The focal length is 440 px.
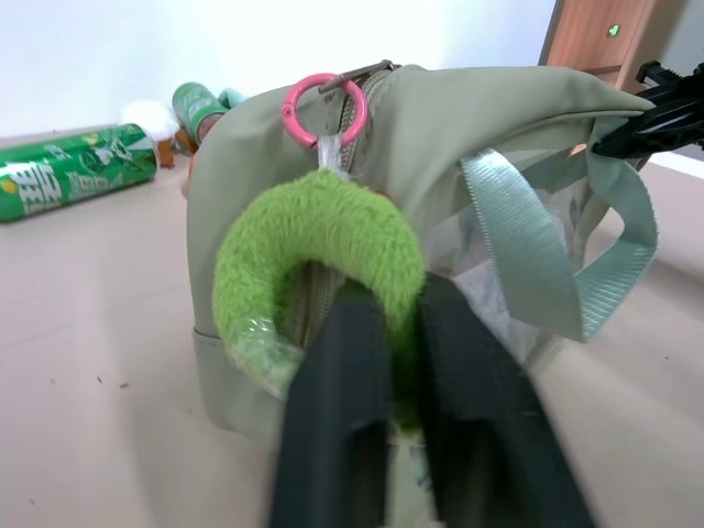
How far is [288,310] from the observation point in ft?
0.320

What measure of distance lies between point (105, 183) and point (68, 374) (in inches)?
8.40

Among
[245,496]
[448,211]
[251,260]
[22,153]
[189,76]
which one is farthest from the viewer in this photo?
[189,76]

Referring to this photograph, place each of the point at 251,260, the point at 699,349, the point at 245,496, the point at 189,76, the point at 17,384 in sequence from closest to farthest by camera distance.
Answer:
the point at 251,260, the point at 245,496, the point at 17,384, the point at 699,349, the point at 189,76

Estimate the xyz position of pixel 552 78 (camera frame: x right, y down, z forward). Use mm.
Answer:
(74, -68, 158)

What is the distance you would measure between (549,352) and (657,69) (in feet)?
0.572

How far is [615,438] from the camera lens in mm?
210

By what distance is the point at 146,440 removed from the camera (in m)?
0.199

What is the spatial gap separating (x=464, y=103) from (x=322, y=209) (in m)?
0.060

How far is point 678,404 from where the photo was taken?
0.757 feet

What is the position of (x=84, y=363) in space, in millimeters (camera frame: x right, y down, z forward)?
(-146, 54, 234)

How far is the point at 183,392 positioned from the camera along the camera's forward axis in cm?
22.2

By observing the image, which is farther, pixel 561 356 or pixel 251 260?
pixel 561 356

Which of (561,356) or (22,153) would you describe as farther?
(22,153)

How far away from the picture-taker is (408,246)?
0.264ft

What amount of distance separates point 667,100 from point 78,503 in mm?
332

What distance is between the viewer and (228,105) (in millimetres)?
509

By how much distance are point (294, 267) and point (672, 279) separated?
1.172 ft

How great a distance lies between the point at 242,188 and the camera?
0.125 meters

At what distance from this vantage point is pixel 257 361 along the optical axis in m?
0.090

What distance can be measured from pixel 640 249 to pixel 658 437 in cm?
9.5

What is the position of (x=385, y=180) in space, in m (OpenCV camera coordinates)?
(0.008, -0.021, 0.110)

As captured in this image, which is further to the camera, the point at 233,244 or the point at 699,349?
the point at 699,349
